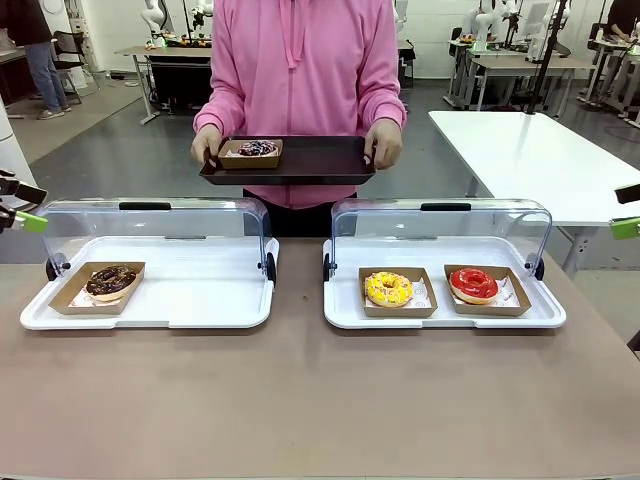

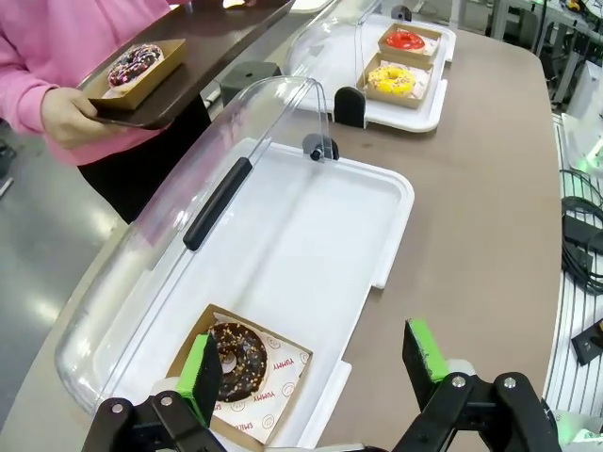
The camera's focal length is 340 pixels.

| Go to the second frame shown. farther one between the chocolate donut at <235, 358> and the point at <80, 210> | The point at <80, 210> |
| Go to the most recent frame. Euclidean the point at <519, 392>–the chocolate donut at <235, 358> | 0.332 m |
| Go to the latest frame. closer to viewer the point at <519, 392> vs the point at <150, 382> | The point at <519, 392> |
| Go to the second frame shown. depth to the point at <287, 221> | 0.488 m |
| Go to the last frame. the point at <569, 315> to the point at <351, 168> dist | 0.506 m |
